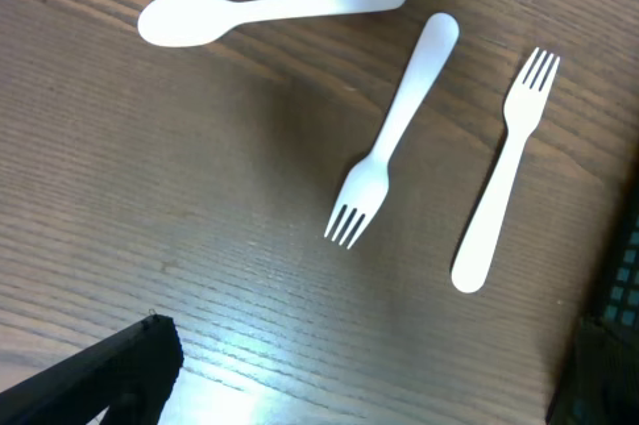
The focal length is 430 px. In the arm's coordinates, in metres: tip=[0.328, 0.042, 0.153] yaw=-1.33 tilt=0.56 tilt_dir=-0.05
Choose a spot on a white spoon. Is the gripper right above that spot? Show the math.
White spoon: pixel (265, 7)
Spot straight below the gripper: (322, 264)
Gap right in the picture: about -0.038 m
Gap up in the picture: about 0.154 m
Picture right, in the arm's axes = (cos(yaw), sin(yaw)) = (cos(-1.33), sin(-1.33)) = (0.238, -0.971)
Picture up, in the arm's axes = (-sin(yaw), cos(yaw)) = (0.971, 0.238)
Move = gap right * picture right + gap up * picture up = -0.038 * (0.238, -0.971) + 0.154 * (0.971, 0.238) = (0.140, 0.074) m
New position = tip + move = (0.328, 0.042) + (0.140, 0.074) = (0.468, 0.116) m
Distance to move = sqrt(0.140^2 + 0.074^2) = 0.158 m
Lined up (within 0.02 m)? 0.158 >= 0.02, so no
